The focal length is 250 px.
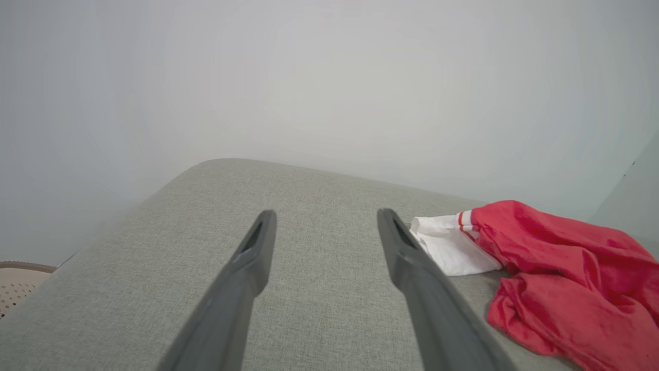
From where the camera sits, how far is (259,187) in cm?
41.4

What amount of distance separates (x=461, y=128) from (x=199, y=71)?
0.620m

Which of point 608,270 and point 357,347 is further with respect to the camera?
point 608,270

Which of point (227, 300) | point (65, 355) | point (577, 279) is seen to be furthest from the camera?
point (577, 279)

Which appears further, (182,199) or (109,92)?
(109,92)

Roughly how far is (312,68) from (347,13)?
126 millimetres

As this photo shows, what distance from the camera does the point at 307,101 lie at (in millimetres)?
584

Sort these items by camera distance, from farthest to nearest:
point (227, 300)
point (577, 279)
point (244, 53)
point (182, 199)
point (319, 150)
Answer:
point (319, 150) → point (244, 53) → point (182, 199) → point (577, 279) → point (227, 300)

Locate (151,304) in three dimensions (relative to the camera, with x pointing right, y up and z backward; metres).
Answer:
(-0.160, -0.114, -0.224)

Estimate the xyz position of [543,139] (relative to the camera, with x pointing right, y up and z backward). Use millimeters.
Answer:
(525, 96, -600)

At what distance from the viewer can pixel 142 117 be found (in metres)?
0.626

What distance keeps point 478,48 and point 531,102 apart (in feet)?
0.604

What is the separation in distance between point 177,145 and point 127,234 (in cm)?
41.7

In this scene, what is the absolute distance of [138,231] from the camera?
11.97 inches

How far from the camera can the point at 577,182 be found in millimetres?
649

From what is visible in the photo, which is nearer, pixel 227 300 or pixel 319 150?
pixel 227 300

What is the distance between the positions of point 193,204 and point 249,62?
1.148ft

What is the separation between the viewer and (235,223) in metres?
0.327

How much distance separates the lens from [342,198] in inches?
16.07

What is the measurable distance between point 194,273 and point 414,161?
54.1 centimetres

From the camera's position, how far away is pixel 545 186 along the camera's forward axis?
0.658 meters

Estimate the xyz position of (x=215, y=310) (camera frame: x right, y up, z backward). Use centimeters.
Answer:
(-2.8, -3.3, -6.3)

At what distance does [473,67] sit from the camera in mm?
535
